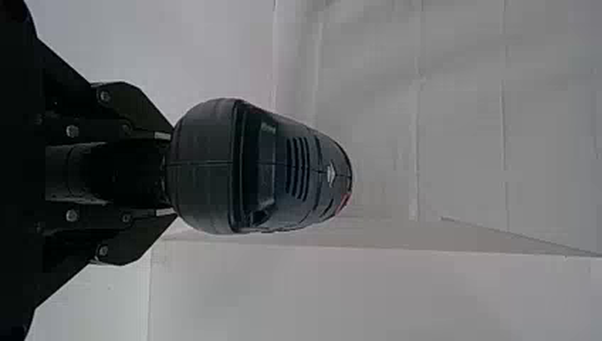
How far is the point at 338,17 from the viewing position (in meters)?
0.88

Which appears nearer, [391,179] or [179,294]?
[179,294]

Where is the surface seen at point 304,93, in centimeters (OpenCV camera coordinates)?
(1.2, -22.6, 87.1)

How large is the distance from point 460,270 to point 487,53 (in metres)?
0.81

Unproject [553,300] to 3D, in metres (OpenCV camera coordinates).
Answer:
(0.209, 0.106, 0.252)

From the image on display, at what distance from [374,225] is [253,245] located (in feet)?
0.70

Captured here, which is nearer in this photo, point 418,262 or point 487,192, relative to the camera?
point 418,262

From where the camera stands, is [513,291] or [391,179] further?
[391,179]

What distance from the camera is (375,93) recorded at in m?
0.86

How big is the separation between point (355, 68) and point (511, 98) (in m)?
0.43

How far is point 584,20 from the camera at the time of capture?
82.3 centimetres

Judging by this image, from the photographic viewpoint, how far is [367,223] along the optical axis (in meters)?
0.45

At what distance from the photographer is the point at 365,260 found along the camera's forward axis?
269 millimetres

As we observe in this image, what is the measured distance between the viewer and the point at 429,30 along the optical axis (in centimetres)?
85.6

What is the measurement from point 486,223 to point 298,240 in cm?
70.5

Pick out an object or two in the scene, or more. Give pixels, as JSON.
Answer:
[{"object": "drill", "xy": [284, 166]}]

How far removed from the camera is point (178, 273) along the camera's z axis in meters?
0.28

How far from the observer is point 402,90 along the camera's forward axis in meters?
0.85
